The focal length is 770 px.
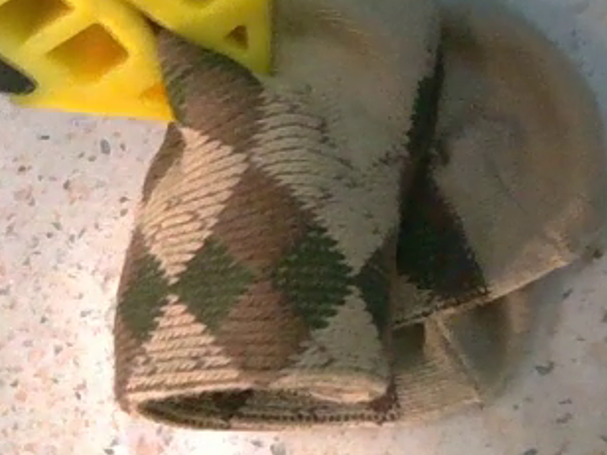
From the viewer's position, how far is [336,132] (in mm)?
129

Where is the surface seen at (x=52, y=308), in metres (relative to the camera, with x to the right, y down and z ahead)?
(-0.062, 0.020, 0.196)

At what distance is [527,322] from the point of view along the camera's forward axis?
0.508 feet

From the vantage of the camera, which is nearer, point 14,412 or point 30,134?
point 14,412

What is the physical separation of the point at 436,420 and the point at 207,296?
0.204 feet

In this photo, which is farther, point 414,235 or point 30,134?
point 30,134

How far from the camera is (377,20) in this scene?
0.141m

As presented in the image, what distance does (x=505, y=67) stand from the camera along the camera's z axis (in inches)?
6.09

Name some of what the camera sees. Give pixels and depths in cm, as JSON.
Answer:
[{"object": "sock", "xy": [290, 262], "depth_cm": 11.8}]

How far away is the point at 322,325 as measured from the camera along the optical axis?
0.380 ft

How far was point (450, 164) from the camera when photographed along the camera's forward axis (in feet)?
0.492

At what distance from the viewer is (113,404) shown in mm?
183

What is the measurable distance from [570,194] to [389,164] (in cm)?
3.7

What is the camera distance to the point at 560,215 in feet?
0.469

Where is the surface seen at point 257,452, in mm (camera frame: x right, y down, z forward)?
(-10, 49, 168)

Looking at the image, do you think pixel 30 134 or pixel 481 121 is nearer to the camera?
pixel 481 121

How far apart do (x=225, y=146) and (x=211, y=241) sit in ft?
0.051
